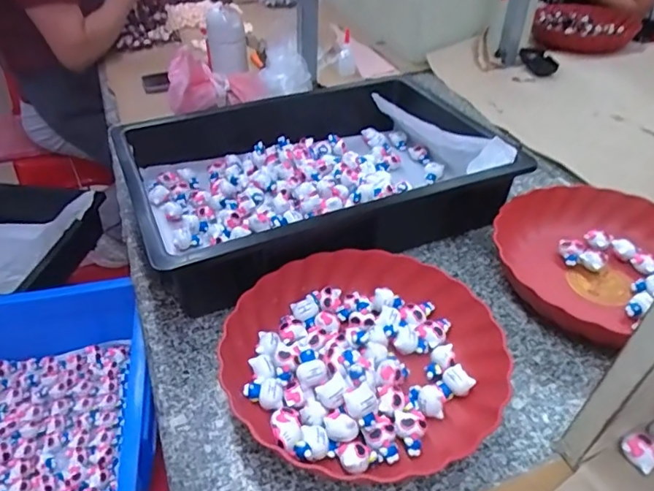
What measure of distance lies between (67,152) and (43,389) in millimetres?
772

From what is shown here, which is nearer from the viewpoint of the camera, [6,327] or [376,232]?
[376,232]

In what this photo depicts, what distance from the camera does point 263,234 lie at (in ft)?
1.616

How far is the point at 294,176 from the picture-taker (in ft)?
2.213

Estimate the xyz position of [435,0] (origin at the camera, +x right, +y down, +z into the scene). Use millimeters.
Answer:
(217, -490, 1017)

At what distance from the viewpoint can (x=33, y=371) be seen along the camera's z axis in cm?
75.2

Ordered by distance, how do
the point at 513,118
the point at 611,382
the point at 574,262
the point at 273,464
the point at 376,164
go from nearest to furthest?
the point at 611,382, the point at 273,464, the point at 574,262, the point at 376,164, the point at 513,118

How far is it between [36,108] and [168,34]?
377 mm

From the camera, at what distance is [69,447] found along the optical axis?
0.655 meters

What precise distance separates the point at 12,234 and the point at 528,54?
1164mm

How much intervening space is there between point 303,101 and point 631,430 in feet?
1.882

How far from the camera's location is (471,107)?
3.017 ft

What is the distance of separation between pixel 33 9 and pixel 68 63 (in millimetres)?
255

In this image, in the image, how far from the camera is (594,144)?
85.2cm

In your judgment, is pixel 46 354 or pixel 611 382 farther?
pixel 46 354

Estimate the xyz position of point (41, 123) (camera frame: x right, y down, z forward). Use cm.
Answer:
(-69.9, -29.8, 124.7)

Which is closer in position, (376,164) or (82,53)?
(376,164)

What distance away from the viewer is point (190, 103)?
77.5cm

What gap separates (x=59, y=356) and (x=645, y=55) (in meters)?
1.246

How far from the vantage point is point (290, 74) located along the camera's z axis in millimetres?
866

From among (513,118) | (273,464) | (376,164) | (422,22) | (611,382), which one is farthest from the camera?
(422,22)

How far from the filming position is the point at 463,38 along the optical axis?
41.81 inches

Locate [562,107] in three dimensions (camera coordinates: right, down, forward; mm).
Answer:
(413, -242, 893)
